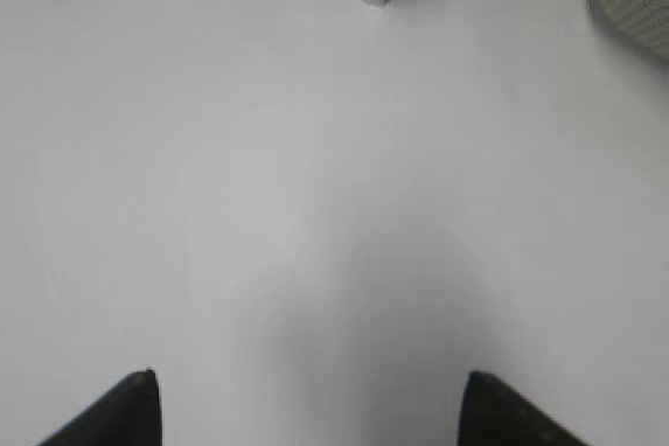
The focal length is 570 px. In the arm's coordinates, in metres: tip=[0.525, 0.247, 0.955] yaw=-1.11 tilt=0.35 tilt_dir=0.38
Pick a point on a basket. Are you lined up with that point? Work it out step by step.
Basket: at (636, 18)
Going straight down, the gripper lands at: (291, 313)
Gap right in the picture ≈ 0.157 m
Gap up in the picture ≈ 0.142 m
Picture right, in the arm's axes = (cos(yaw), sin(yaw)) = (cos(-1.11), sin(-1.11)) = (0.445, -0.896)
Picture up, in the arm's axes = (-sin(yaw), cos(yaw)) = (0.896, 0.445)
Move = gap right * picture right + gap up * picture up = 0.157 * (0.445, -0.896) + 0.142 * (0.896, 0.445) = (0.197, -0.077) m
Goal = tip + move = (0.525, 0.247) + (0.197, -0.077) = (0.722, 0.170) m
Length of the move = sqrt(0.197^2 + (-0.077)^2) = 0.212 m
Lined up (within 0.02 m)? 0.212 >= 0.02, so no
